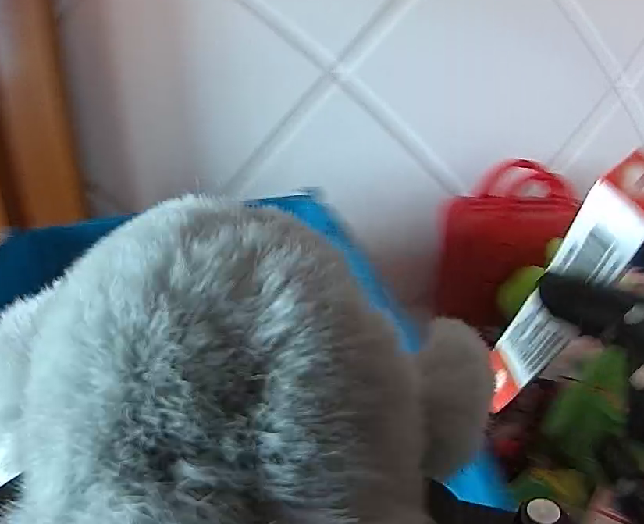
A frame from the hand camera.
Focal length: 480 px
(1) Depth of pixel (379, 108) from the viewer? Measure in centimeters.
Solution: The depth is 78.4 cm.
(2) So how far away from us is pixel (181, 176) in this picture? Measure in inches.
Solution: Close to 31.0 in.
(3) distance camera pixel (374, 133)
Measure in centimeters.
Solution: Close to 80.1 cm.
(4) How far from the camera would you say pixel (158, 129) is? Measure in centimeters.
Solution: It's roughly 74.7 cm from the lens.
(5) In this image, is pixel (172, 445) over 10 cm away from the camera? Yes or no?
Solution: No
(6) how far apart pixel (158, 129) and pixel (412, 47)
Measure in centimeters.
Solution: They're about 45.0 cm apart.
